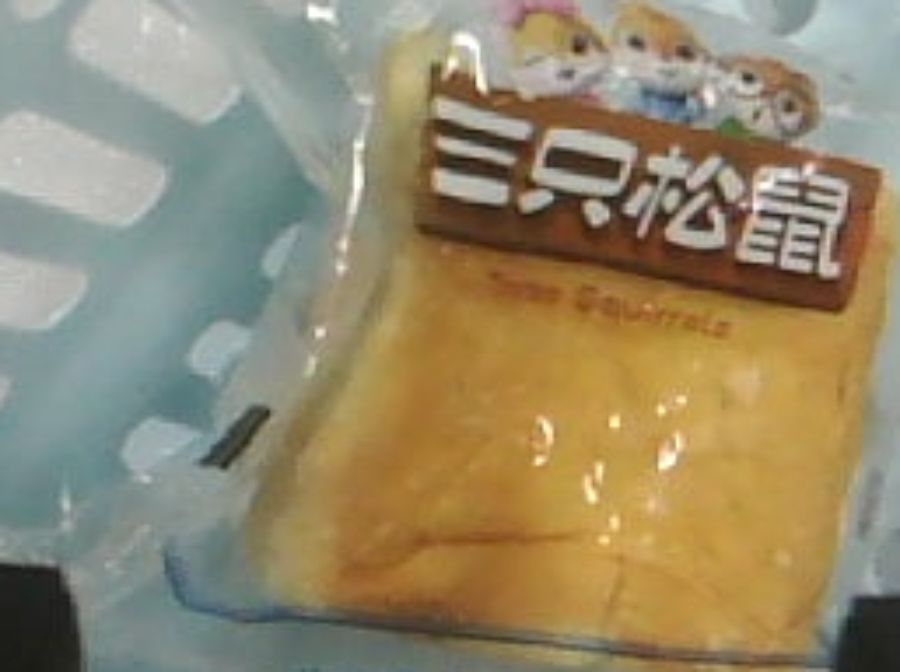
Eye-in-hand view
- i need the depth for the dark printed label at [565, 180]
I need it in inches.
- Roughly 7.6 inches
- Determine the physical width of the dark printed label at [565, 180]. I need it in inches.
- Roughly 0.7 inches
